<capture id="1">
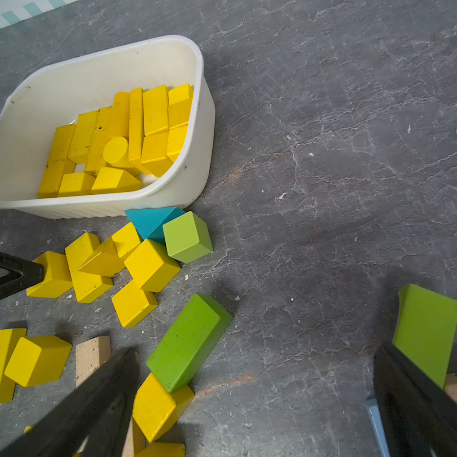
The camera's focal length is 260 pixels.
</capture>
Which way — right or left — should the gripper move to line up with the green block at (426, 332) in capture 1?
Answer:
Right.
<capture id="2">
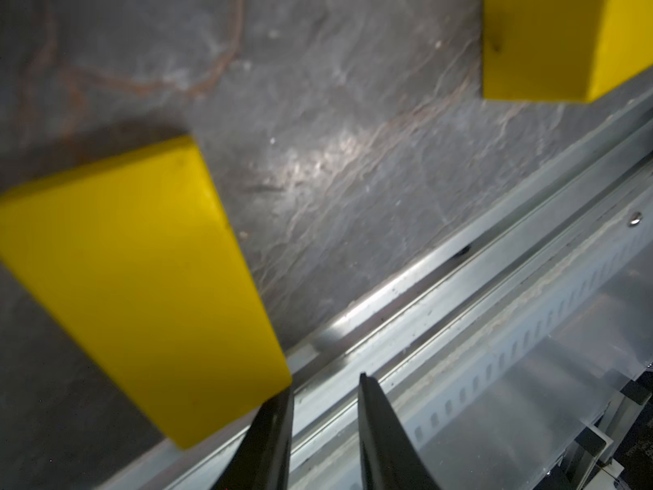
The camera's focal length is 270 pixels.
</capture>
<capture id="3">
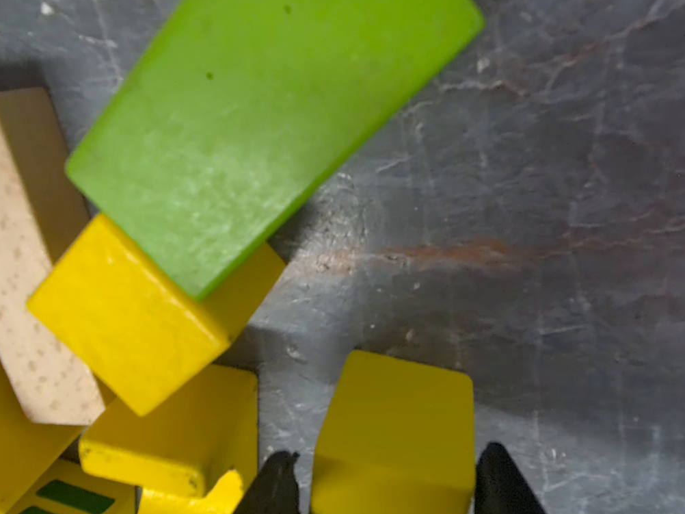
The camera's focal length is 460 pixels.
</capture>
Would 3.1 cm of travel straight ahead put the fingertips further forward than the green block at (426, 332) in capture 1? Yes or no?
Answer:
No.
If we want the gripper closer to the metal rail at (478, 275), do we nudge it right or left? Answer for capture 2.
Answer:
Right.
